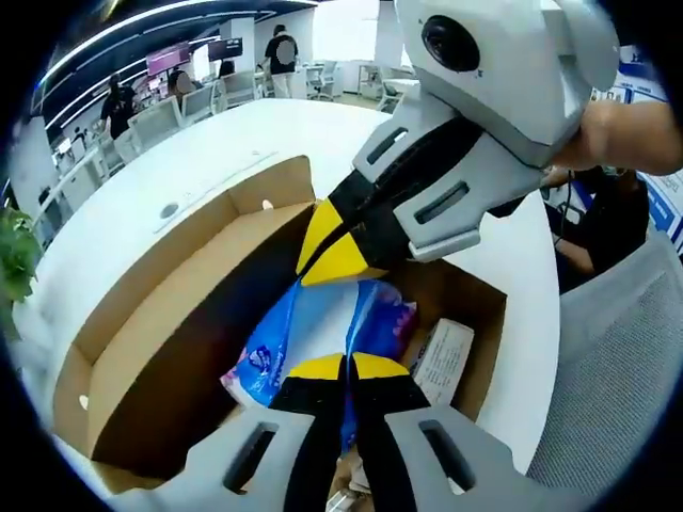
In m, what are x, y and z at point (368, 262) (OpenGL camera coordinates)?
(0.009, -0.004, -0.101)

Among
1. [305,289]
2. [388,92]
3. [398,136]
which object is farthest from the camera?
[388,92]

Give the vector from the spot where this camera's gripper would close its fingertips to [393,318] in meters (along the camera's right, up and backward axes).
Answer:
(0.031, 0.009, -0.015)

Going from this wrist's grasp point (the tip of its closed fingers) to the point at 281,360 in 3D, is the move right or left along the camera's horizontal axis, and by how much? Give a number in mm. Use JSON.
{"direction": "left", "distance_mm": 36}

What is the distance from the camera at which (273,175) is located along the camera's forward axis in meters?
0.187

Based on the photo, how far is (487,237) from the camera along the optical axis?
280mm

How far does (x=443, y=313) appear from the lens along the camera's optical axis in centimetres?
15.3

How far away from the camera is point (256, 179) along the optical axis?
20.4 centimetres

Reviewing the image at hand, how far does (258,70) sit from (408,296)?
3.452 meters

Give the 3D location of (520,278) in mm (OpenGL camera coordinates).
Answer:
(226, -34, -235)

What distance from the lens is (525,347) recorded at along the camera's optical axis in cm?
17.6

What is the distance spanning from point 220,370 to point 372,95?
5.043 m

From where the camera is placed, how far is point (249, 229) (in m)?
0.177

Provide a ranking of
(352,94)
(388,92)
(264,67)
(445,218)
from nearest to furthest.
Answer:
(445,218) → (388,92) → (264,67) → (352,94)

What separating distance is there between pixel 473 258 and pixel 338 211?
214 millimetres

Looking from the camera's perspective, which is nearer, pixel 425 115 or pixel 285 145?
pixel 425 115

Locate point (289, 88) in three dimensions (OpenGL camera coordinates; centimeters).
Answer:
(-93.6, 260.2, -275.9)

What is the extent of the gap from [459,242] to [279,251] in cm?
11.2

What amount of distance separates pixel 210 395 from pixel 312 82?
476.6 centimetres

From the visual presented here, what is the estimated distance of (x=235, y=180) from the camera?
340 mm

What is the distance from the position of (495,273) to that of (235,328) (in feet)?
0.925

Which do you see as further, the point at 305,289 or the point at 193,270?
the point at 193,270

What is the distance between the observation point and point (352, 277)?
0.110 metres

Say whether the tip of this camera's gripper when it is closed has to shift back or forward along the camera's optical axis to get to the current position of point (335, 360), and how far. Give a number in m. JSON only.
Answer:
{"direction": "back", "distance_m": 0.026}

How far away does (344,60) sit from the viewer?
3.510 metres

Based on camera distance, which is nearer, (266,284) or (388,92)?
(266,284)

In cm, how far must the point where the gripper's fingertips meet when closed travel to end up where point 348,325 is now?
0.9
